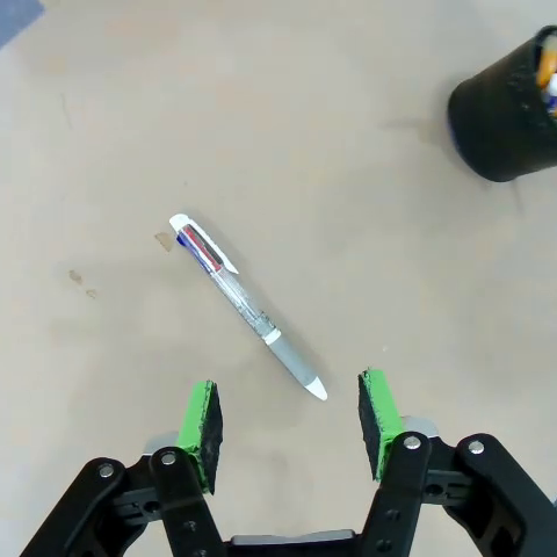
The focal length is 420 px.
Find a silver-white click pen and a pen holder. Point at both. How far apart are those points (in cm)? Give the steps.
Silver-white click pen: at (190, 234), depth: about 23.7 cm
Pen holder: at (507, 136), depth: about 20.8 cm
Gap in the image plane: about 19.3 cm
Depth gap = 23.7 - 20.8 = 2.9 cm
Distance = sqrt(gap in the image plane^2 + depth gap^2) = sqrt(19.3^2 + 2.9^2) = 19.5 cm
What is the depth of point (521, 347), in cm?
27.8
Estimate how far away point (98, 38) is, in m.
0.225
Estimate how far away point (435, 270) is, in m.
0.264
